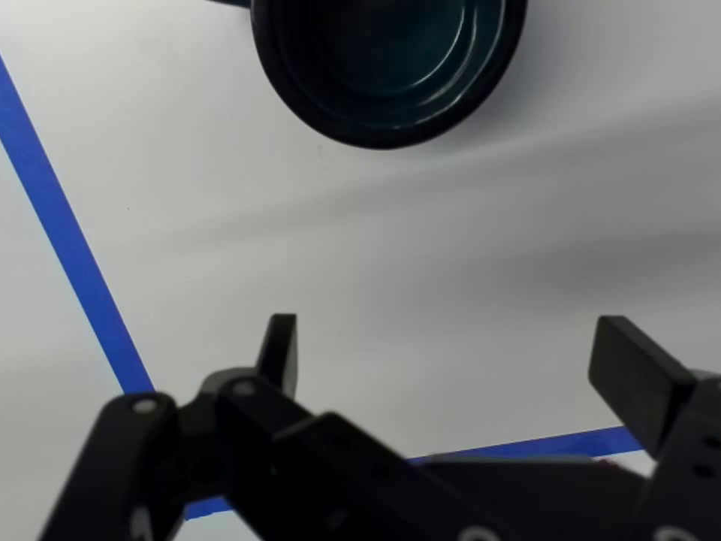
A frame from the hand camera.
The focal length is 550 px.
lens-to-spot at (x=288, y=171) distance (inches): 12.7
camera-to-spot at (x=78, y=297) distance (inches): 14.2
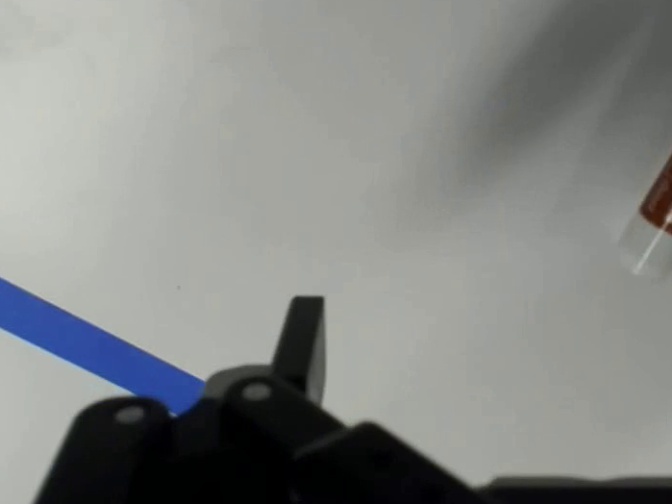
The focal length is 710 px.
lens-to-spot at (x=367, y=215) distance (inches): 9.1
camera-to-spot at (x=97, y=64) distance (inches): 8.4
